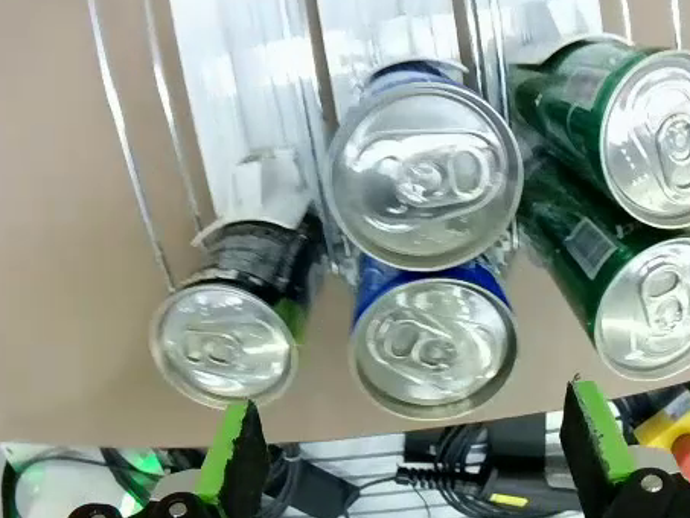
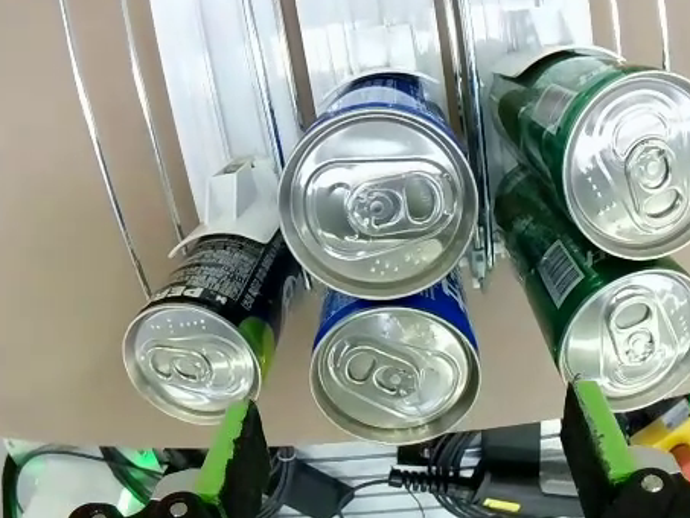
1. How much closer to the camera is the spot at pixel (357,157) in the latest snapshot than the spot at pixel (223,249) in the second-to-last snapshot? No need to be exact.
68 millimetres
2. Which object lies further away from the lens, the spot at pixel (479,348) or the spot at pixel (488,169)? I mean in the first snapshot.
the spot at pixel (479,348)
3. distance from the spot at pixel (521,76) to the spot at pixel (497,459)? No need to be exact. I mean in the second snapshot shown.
432 millimetres
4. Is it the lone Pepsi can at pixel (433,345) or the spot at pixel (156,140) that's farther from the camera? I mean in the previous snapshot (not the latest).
the spot at pixel (156,140)
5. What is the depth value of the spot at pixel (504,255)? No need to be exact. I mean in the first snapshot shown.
299 millimetres
